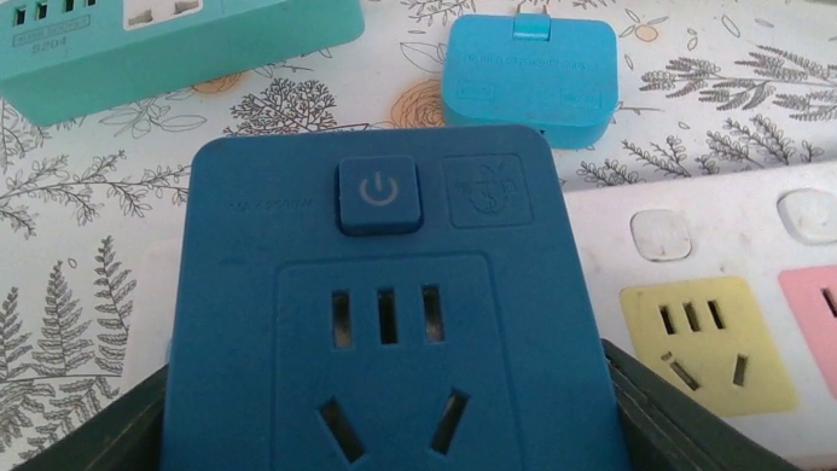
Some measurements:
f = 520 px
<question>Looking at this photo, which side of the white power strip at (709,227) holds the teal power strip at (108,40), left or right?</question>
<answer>left</answer>
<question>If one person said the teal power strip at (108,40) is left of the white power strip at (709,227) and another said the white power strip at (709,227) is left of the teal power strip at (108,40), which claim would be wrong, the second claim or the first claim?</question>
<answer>the second claim</answer>
